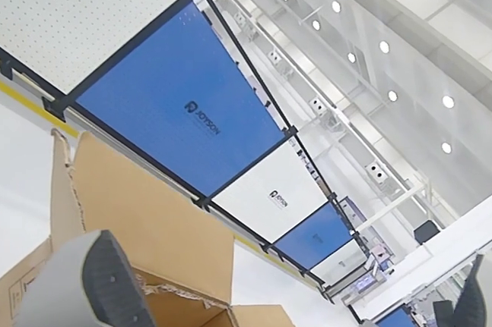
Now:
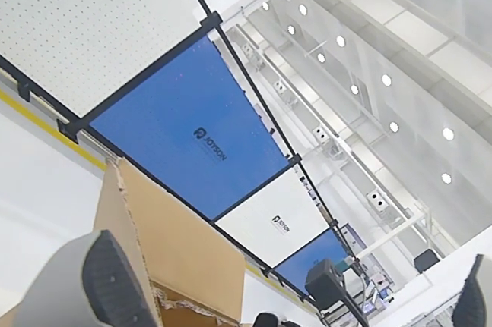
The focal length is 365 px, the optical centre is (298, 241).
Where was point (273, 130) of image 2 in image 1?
[268, 102]
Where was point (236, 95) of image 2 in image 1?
[228, 67]
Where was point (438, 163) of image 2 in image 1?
[438, 132]
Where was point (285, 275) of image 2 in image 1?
[284, 249]
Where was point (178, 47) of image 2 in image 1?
[163, 15]
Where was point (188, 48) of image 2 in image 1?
[174, 17]
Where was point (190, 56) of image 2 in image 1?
[177, 25]
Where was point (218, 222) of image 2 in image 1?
[214, 198]
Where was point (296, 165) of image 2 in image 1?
[292, 137]
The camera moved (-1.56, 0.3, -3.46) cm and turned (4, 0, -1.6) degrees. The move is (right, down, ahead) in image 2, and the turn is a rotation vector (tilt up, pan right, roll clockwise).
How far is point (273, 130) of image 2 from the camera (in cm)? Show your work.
In image 1: (268, 102)
Lens distortion: small
Corrected for the turn = (268, 102) rotated by (-4, 0, 1.6) degrees = (272, 130)
Shift in x = 272 - 273 = -1 px, too small to triangulate
Depth by eye: about 302.4 cm
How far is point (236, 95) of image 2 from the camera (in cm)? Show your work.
In image 1: (228, 67)
Lens distortion: small
Corrected for the turn = (228, 67) rotated by (-4, 0, 1.6) degrees = (234, 96)
Shift in x = 234 - 236 = -2 px, too small to triangulate
Depth by eye: about 259.3 cm
